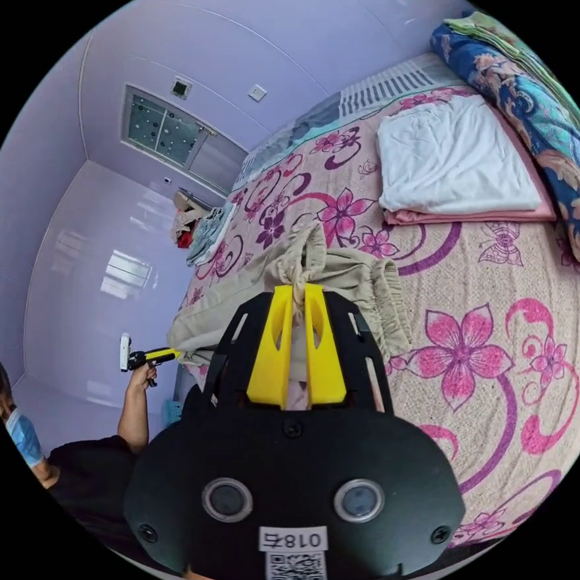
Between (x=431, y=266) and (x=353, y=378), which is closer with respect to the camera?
(x=353, y=378)

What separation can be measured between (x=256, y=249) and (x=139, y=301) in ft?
7.331

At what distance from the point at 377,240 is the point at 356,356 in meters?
0.258

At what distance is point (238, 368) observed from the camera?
0.069 meters

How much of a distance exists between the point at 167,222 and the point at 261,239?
2.301 m

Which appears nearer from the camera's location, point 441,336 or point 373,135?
point 441,336

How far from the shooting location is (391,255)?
0.838 feet

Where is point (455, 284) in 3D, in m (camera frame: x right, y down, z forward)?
(0.209, -0.006, 0.177)

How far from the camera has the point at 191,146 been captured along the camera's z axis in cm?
121.7

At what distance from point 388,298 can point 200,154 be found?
1916 mm

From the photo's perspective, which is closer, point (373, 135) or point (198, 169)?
point (373, 135)

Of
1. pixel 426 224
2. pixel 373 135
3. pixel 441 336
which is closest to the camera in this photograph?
pixel 441 336

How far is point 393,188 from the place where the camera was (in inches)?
9.14

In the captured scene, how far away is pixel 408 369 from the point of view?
18.8 centimetres

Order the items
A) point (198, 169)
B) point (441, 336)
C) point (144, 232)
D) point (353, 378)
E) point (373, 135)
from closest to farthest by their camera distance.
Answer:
point (353, 378) < point (441, 336) < point (373, 135) < point (198, 169) < point (144, 232)

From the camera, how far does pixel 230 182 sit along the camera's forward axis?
167.0 cm

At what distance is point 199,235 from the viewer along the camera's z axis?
78.9 cm

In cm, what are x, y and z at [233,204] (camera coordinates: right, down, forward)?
(-30.0, -44.6, 89.2)

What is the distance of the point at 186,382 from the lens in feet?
6.830

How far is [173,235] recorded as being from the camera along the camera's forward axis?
207.1cm

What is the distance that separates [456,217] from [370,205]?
15.8cm

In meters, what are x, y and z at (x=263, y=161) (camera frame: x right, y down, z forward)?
(-0.162, -0.740, 0.915)

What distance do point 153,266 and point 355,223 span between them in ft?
8.327
